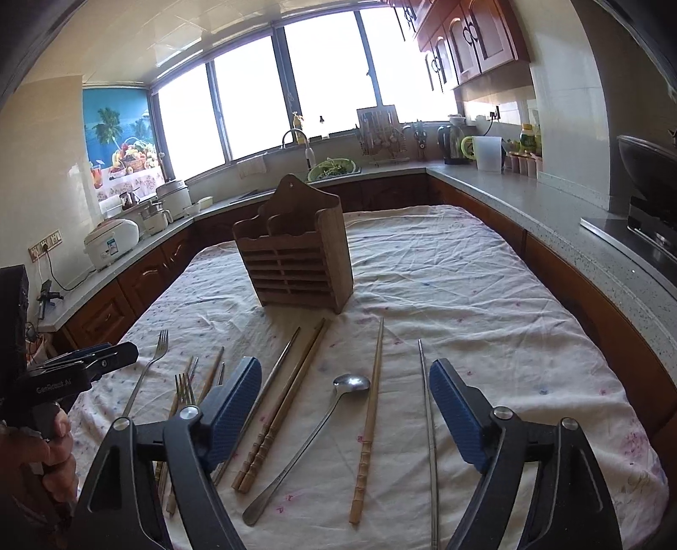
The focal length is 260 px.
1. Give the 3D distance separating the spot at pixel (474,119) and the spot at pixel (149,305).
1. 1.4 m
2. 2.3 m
2
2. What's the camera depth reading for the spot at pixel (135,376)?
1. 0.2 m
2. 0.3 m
2
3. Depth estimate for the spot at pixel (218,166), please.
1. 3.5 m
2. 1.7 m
2
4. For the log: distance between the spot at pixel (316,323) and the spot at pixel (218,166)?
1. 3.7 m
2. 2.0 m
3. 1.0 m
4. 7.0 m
2
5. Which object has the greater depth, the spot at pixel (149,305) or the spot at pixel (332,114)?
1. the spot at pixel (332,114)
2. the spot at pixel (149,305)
1
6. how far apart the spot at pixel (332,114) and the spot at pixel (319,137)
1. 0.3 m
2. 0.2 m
2
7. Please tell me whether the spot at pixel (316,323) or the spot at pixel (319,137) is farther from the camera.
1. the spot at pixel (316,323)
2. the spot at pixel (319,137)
2
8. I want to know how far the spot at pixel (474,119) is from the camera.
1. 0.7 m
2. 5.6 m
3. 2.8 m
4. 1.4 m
4
